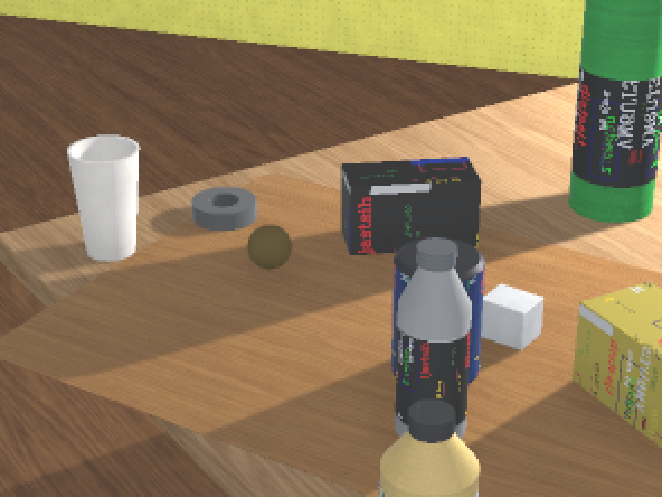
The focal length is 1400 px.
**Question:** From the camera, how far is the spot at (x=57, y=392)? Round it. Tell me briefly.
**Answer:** 9 feet.

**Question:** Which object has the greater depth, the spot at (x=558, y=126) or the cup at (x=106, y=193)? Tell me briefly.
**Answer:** That's the spot at (x=558, y=126).

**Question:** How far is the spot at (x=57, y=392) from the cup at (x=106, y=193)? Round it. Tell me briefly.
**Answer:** About 4 feet, straight-line.

